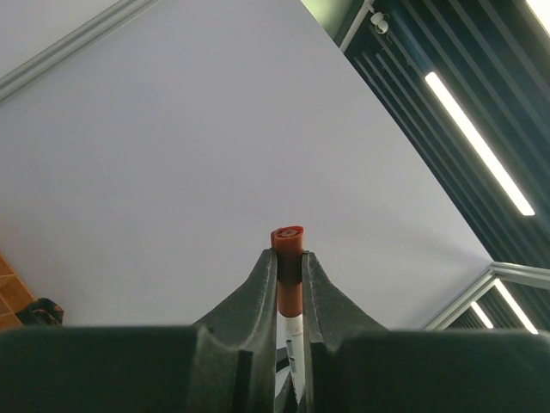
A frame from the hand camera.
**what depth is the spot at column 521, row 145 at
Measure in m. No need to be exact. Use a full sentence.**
In camera coordinates, the spot at column 521, row 145 has a depth of 2.05 metres.

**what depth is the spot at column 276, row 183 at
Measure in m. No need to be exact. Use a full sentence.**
In camera coordinates, the spot at column 276, row 183 has a depth of 0.87 metres.

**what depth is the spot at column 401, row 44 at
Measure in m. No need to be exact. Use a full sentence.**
In camera coordinates, the spot at column 401, row 44 has a depth of 2.37 metres.

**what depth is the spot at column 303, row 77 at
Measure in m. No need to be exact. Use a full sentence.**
In camera coordinates, the spot at column 303, row 77 has a depth of 0.87 metres.

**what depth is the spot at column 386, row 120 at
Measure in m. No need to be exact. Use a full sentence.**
In camera coordinates, the spot at column 386, row 120 has a depth of 0.87 metres.

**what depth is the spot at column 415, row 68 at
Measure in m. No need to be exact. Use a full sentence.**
In camera coordinates, the spot at column 415, row 68 has a depth of 2.40 metres.

